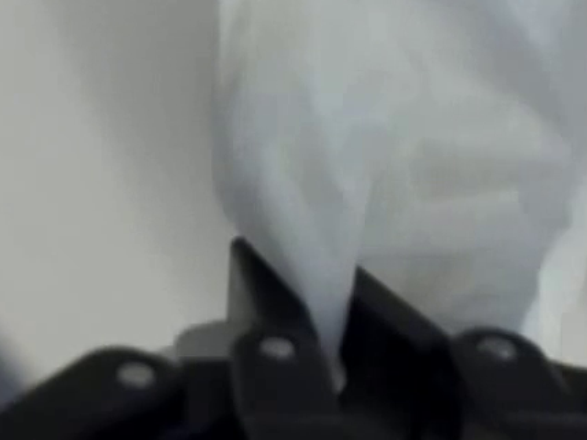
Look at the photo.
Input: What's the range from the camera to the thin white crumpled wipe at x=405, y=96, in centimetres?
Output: 16.8
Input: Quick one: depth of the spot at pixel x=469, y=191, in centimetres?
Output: 17.3
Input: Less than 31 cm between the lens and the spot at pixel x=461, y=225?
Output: Yes.
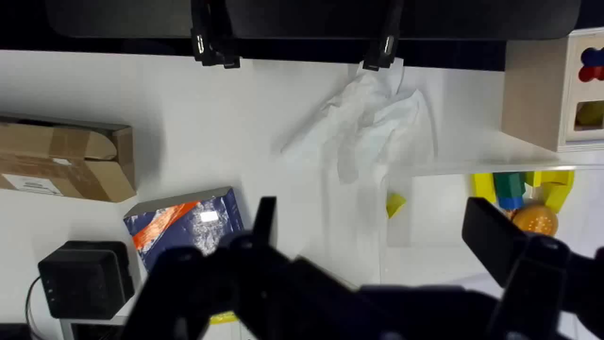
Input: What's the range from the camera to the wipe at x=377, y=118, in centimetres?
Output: 56.6
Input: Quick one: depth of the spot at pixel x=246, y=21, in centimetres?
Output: 39.1
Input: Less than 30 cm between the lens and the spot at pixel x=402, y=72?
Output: No.
